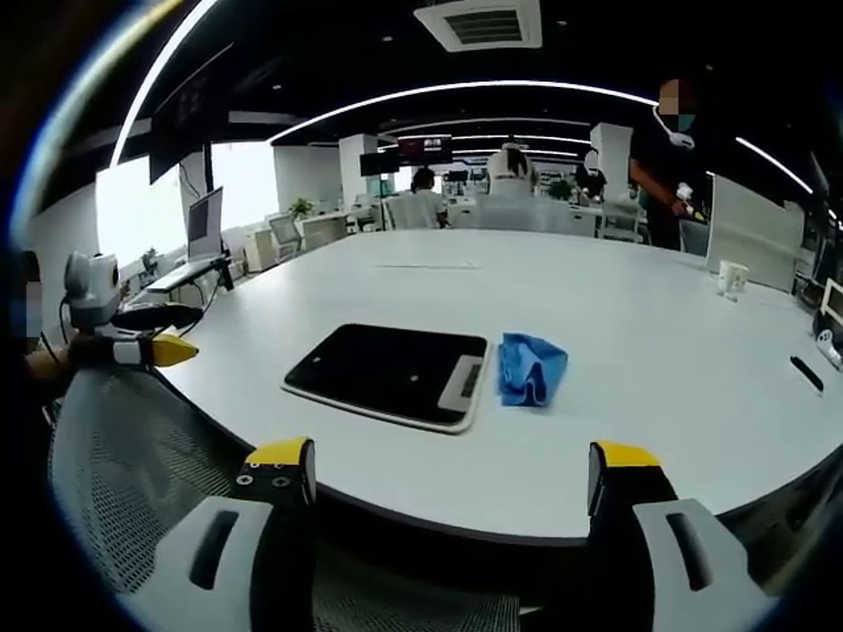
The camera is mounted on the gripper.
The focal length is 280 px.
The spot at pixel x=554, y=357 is 0.017m above the tabletop.
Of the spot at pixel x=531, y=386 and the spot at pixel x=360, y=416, the spot at pixel x=531, y=386 is higher.
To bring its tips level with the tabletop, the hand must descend 0.088m.
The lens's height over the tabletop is 0.195m.
